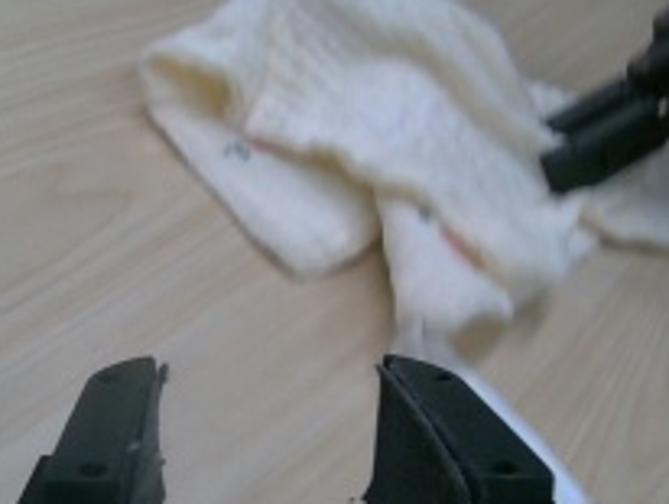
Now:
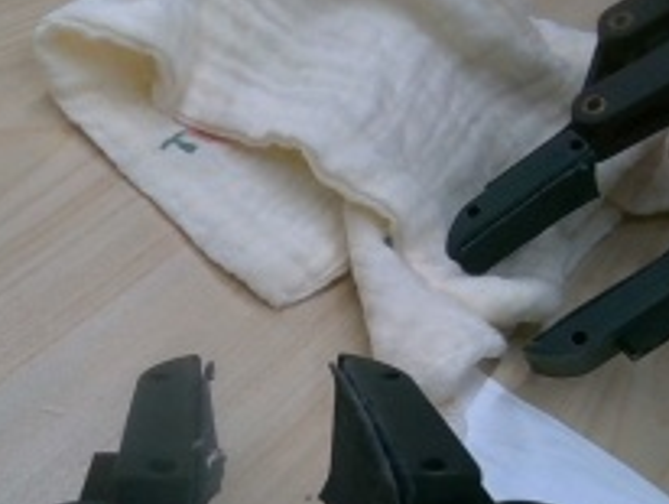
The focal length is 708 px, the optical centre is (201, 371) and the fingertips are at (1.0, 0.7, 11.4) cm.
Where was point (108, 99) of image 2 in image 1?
[189, 111]
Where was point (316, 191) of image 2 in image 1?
[346, 190]
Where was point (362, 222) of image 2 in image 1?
[391, 203]
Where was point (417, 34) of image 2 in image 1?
[437, 86]
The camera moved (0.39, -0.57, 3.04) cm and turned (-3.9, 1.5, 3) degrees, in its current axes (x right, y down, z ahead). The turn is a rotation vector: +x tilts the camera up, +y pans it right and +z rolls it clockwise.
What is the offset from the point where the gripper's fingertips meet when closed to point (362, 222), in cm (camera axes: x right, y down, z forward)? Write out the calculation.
Same point in image 1: (391, 203)
Lens distortion: too large to triangulate
Depth by eye ≈ 17.9 cm
Right of the camera = (x - centre x) · depth / focal length = (362 - 201) · 17.9 / 708 = 4.1 cm
Down from the camera = (y - centre y) · depth / focal length = (222 - 371) · 17.9 / 708 = -3.8 cm
From the fingertips = (right, down, depth) - fingertips = (4.1, -3.8, 17.9) - (1.0, 0.7, 11.4) = (3.1, -4.5, 6.5) cm
If I closed now, would that point be between the fingertips? no
